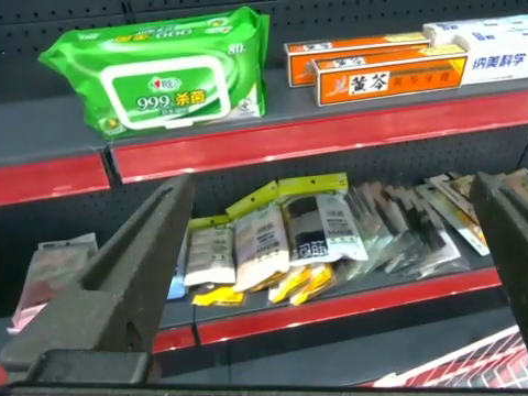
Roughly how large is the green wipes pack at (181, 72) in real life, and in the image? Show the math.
Physical size ≈ 17.7 cm
Endpoints: (73, 87), (263, 61)
Apparent size = √((263 − 73)² + (87 − 61)²) = 192 px
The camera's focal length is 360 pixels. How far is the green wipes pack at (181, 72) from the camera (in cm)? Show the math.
Distance from the camera = focal length × physical size ÷ apparent size = 360 × 17.7 ÷ 192 = 33.2 cm
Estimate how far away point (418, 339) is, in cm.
100.6
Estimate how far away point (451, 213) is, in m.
0.798
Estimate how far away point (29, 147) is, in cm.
38.1
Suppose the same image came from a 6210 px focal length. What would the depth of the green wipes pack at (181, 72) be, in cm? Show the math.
Distance from the camera = focal length × physical size ÷ apparent size = 6210 × 17.7 ÷ 192 = 572.5 cm
